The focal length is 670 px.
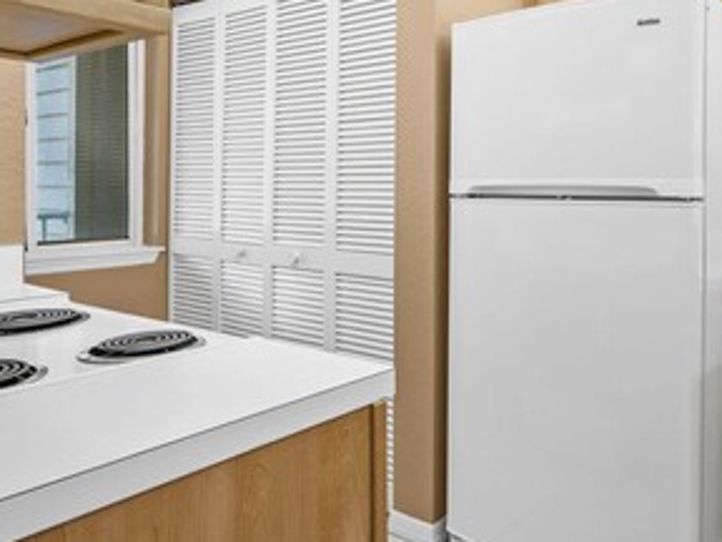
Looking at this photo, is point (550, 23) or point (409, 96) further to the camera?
point (409, 96)

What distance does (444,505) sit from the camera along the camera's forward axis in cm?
232

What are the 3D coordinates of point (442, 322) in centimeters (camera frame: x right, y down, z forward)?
(29, 17, 225)

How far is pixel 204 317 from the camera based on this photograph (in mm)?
3304

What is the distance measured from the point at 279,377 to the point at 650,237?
1037mm

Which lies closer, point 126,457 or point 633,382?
point 126,457

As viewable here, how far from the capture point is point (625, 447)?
1.70 meters

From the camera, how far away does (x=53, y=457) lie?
80cm

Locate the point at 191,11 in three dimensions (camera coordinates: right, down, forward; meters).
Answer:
(-0.74, -1.20, 3.21)

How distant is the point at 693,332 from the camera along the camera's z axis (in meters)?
1.56

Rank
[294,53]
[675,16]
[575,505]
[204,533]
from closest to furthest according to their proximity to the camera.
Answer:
1. [204,533]
2. [675,16]
3. [575,505]
4. [294,53]

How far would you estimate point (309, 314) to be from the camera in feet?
9.10

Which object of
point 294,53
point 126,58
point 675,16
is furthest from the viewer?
point 126,58

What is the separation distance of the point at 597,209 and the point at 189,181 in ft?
7.05

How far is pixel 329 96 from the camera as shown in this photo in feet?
8.47

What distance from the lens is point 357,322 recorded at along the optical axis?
257 centimetres

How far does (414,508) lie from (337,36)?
172 cm

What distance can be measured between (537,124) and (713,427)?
3.14 feet

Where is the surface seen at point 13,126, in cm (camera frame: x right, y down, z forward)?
(-87, -39, 198)

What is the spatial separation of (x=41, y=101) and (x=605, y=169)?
8.46 ft

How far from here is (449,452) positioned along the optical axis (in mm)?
2192

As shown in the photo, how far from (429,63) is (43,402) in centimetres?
156

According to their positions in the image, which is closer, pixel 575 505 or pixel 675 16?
pixel 675 16
